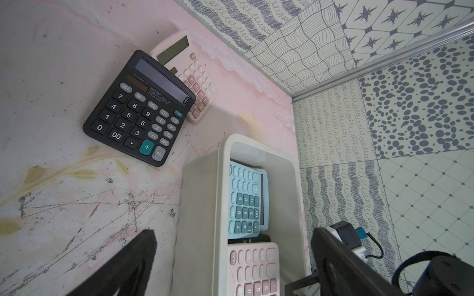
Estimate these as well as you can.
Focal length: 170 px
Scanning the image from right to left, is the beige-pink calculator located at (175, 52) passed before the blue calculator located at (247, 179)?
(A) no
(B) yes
A
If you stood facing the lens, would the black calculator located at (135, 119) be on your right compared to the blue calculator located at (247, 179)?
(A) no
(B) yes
B
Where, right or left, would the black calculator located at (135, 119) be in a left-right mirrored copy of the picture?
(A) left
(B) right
B
